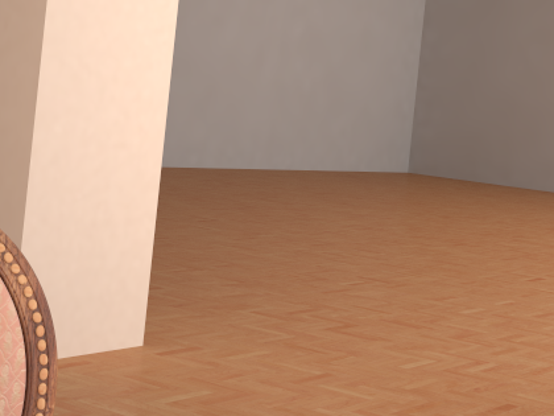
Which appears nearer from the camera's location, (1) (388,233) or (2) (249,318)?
(2) (249,318)

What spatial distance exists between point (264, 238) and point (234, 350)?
3989 millimetres

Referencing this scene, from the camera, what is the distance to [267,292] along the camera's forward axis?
646cm

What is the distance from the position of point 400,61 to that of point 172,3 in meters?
15.5

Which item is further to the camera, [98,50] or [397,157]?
[397,157]

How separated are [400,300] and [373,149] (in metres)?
13.2

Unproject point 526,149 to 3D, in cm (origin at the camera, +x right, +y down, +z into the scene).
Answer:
(413, -95, 1908)

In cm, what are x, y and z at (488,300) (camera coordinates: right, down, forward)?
(124, 55, 685)

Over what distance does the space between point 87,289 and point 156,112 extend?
74cm

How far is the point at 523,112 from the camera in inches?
753

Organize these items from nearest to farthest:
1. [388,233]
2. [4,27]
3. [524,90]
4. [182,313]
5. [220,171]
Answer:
[4,27] < [182,313] < [388,233] < [220,171] < [524,90]

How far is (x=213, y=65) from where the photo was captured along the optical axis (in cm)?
1630

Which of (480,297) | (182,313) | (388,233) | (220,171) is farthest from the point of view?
(220,171)

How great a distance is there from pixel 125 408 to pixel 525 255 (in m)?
5.93

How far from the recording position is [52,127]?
438cm

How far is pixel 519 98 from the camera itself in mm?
19154

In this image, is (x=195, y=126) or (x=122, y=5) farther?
(x=195, y=126)

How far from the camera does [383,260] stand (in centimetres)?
822

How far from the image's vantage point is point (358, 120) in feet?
62.9

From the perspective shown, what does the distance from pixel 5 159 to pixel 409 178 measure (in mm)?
14566

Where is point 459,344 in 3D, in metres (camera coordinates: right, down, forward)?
(0.85, 0.63, 5.47)

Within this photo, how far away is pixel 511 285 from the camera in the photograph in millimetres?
7531

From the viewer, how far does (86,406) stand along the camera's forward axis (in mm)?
3947
